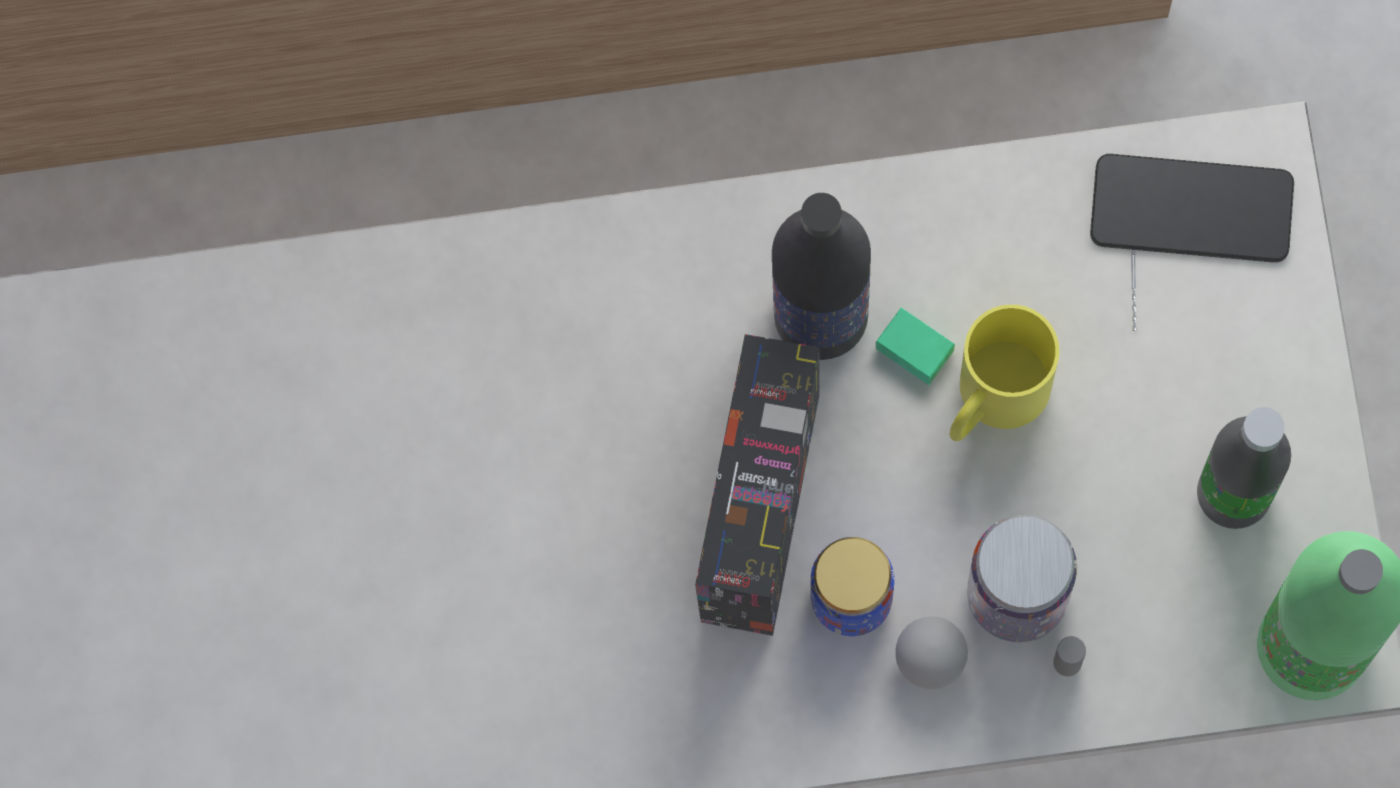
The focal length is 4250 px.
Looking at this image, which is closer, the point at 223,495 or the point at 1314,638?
the point at 1314,638

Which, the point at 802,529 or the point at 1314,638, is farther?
the point at 802,529

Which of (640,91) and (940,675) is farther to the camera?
(640,91)

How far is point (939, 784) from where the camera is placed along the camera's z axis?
4.172m

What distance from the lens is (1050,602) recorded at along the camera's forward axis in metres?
3.231

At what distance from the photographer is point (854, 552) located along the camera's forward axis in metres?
3.277

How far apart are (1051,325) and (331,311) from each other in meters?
0.585

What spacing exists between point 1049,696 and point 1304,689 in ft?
0.654

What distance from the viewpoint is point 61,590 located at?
11.102ft

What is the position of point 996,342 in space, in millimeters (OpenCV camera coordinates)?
(237, -41, 3405)

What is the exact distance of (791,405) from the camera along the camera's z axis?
3238mm

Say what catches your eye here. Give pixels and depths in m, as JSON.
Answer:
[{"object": "ball", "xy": [931, 652], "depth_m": 3.296}]

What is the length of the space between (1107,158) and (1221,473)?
327 millimetres

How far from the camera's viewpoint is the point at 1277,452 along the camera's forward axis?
3.205 meters

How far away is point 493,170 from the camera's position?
14.205ft

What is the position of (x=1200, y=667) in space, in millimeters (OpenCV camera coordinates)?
(394, 215, 3345)

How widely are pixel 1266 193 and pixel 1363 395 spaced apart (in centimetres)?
86.8

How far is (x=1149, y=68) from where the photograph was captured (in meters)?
4.336
